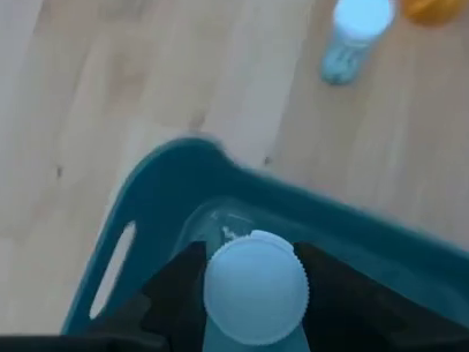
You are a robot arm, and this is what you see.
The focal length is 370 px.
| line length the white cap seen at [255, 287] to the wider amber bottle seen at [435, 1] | 212 mm |
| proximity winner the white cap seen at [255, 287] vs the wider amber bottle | The white cap |
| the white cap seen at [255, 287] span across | 26 mm |
